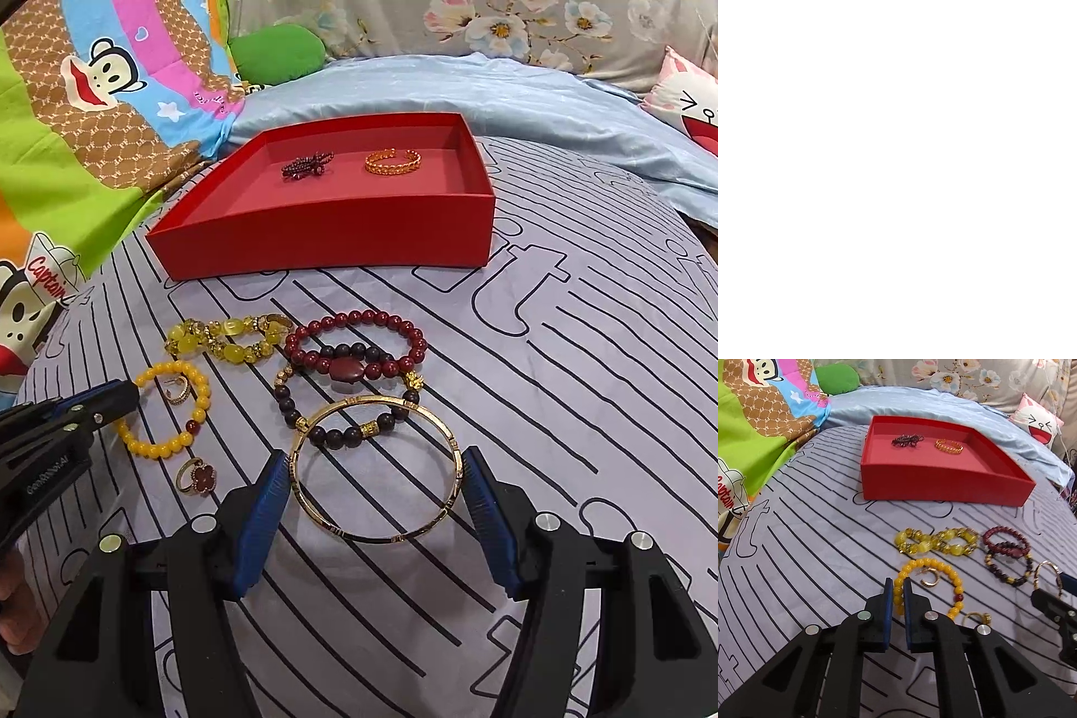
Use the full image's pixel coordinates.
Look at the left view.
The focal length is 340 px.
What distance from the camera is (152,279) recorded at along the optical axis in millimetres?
260

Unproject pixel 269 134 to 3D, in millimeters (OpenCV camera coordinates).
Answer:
(-112, -274, 344)

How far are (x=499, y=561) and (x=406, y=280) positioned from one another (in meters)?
0.16

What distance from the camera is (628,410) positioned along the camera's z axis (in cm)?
12.8

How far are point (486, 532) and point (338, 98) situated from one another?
0.62 metres

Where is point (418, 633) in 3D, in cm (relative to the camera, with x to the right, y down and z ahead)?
(2.0, 10.0, 9.4)

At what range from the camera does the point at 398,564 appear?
0.369 feet

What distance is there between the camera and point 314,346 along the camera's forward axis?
183 millimetres

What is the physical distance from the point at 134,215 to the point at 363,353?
0.44 meters

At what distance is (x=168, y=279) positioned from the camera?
25.3cm

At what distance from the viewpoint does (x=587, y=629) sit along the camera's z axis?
0.255ft

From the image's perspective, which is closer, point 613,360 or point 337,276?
point 613,360

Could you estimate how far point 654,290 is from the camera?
6.59 inches

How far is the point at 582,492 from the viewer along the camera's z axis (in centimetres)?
11.3

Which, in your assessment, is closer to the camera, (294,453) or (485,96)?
(294,453)

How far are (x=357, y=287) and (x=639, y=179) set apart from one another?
1.392 feet
